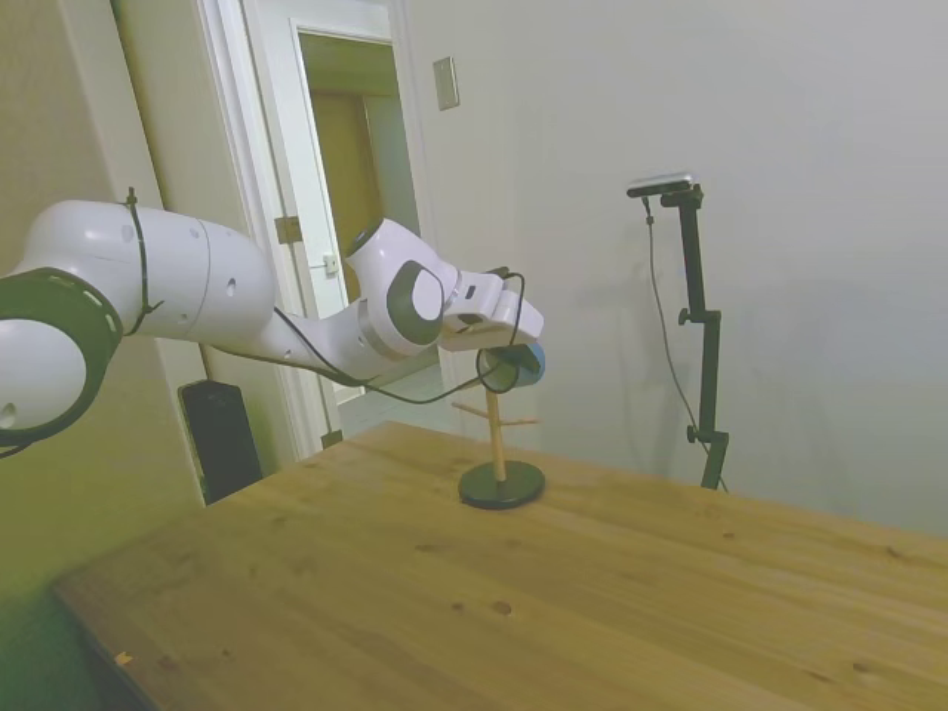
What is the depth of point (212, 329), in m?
0.517
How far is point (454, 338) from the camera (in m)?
0.874
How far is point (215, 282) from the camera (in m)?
0.497
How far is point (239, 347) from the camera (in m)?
0.590
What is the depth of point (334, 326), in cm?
72.5
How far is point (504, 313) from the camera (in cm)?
75.3
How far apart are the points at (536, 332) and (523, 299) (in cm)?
4.7
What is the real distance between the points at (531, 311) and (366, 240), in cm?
23.3
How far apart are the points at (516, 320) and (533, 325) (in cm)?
3.0
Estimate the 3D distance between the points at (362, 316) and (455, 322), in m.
0.139
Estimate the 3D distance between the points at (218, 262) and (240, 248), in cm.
3.3
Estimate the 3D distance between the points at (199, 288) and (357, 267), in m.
0.234
